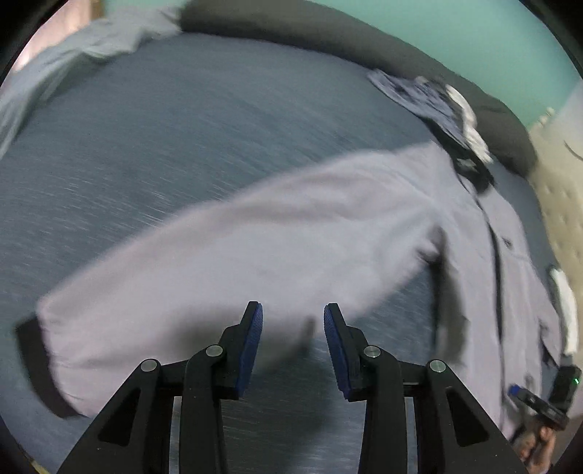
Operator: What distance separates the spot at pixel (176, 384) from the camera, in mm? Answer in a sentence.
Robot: The z-distance from the camera to the spot at pixel (176, 384) is 61 mm.
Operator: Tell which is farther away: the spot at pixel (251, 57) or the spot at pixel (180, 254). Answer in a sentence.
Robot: Of the spot at pixel (251, 57) and the spot at pixel (180, 254), the more distant from the viewpoint is the spot at pixel (251, 57).
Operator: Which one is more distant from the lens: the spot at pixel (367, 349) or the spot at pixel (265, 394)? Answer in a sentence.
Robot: Between the spot at pixel (367, 349) and the spot at pixel (265, 394), the one lying at greater depth is the spot at pixel (265, 394).
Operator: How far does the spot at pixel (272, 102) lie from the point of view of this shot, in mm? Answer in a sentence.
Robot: The spot at pixel (272, 102) is at a depth of 318 mm.
